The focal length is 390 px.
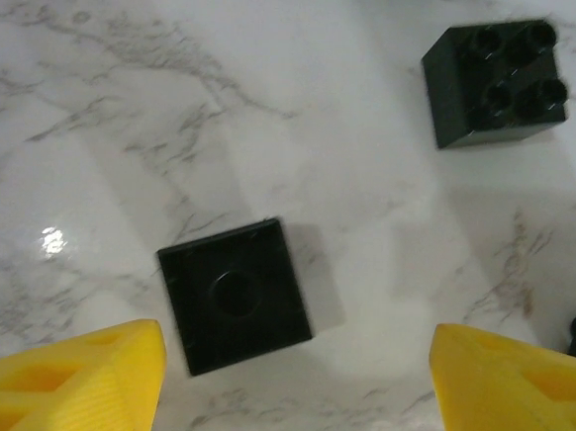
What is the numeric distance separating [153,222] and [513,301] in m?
0.116

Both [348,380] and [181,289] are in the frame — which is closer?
[181,289]

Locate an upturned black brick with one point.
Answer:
(236, 296)

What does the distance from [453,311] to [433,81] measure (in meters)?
0.073

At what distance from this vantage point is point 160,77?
0.121 meters

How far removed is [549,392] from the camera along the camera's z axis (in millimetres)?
71

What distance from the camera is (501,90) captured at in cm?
10.5

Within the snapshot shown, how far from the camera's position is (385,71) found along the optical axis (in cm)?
12.6

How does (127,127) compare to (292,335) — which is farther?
(127,127)

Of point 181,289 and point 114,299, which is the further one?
point 114,299

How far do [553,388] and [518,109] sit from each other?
0.074m

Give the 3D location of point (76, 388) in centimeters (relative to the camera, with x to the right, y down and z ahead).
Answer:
(-3.4, 2.8, 6.2)

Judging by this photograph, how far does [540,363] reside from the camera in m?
0.070

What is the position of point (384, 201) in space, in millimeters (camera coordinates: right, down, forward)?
(31, -5, 123)

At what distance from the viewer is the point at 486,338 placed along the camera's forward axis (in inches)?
3.17

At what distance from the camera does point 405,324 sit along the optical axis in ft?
0.394

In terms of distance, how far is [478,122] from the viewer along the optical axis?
0.107 m

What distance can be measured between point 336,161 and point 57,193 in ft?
0.278
